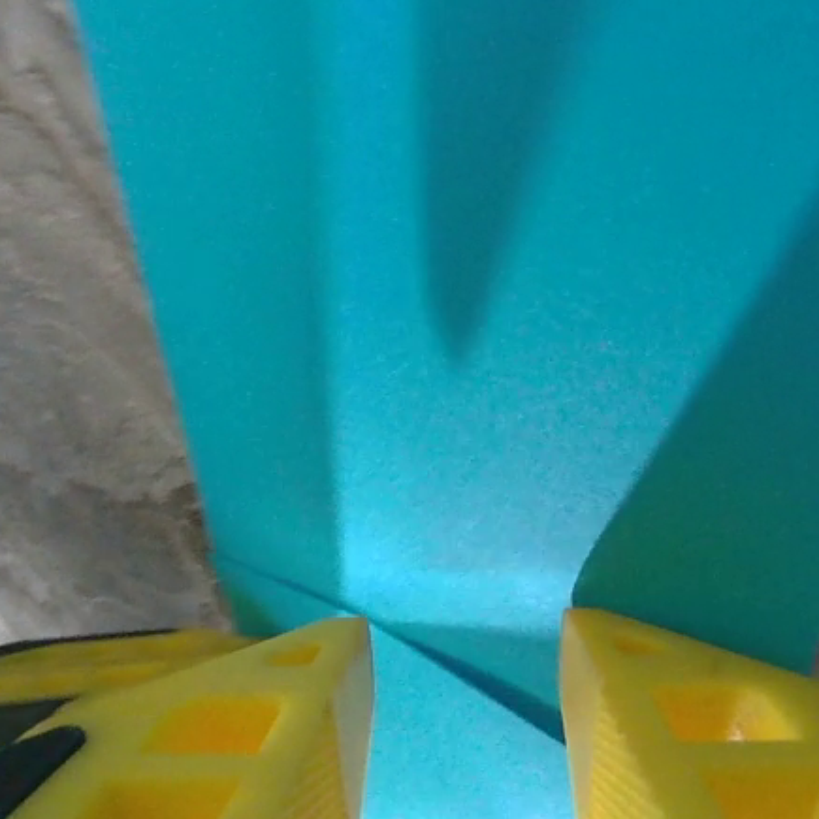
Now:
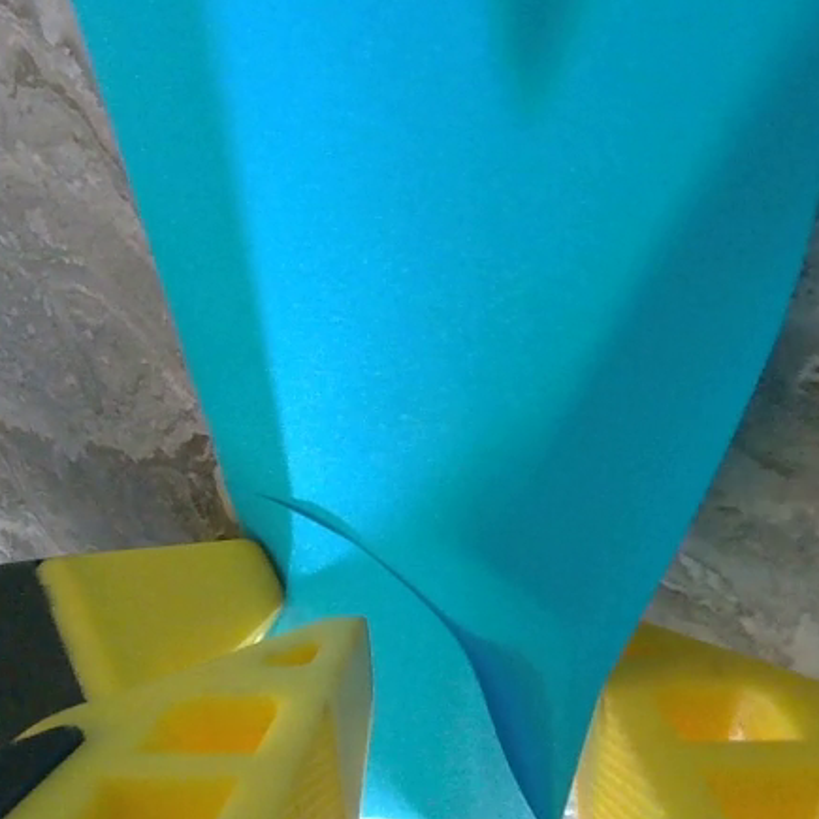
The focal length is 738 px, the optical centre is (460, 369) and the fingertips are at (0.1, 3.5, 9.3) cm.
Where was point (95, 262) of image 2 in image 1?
[72, 299]
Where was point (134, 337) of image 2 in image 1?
[118, 379]
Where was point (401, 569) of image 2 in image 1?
[418, 639]
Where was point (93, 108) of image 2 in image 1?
[66, 140]
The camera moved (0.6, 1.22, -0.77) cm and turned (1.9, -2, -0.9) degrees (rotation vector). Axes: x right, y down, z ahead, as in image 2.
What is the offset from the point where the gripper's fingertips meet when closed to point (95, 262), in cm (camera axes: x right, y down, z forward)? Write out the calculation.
Match in image 1: (72, 299)
Lens distortion: small
Without the rotation = (72, 299) rotated by (-1.9, 2, 0.9) degrees = (106, 319)
Shift in y = 319 − 262 = 57 px
Pixels from centre = 319 − 369 = -50 px
Depth = (focal length × move down − pixels from centre × move ahead) ÷ shift = (738 × 1.22 − (-50) × (-0.77)) ÷ 57 = (900.36 − 38.5) ÷ 57 = 861.86 ÷ 57 = 15.1 cm
Right of the camera = (x − centre x) × depth ÷ focal length = (95 − 460) × 15.1 ÷ 738 = -7.5 cm
Down from the camera = (y − centre y) × depth ÷ focal length = (262 − 369) × 15.1 ÷ 738 = -2.2 cm
From the fingertips = (right, down, depth) − fingertips = (-7.5, -2.2, 15.1) − (0.1, 3.5, 9.3) = (-7.6, -5.7, 5.8) cm
Would closing now pinch that exact spot? no
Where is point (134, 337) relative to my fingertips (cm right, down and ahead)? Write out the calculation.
Match in image 1: (118, 379)
Lens distortion: small
Without the rotation = (118, 379) rotated by (-1.9, 2, 0.9) degrees = (148, 398)
Shift in y = 398 − 337 = 61 px
Pixels from centre = 398 − 369 = 29 px
Depth = (focal length × move down − pixels from centre × move ahead) ÷ shift = (738 × 1.22 − 29 × (-0.77)) ÷ 61 = (900.36 − (-22.33)) ÷ 61 = 922.69 ÷ 61 = 15.1 cm
Right of the camera = (x − centre x) × depth ÷ focal length = (134 − 460) × 15.1 ÷ 738 = -6.7 cm
Down from the camera = (y − centre y) × depth ÷ focal length = (337 − 369) × 15.1 ÷ 738 = -0.7 cm
From the fingertips = (right, down, depth) − fingertips = (-6.7, -0.7, 15.1) − (0.1, 3.5, 9.3) = (-6.8, -4.2, 5.8) cm
Would closing now pinch that exact spot? no
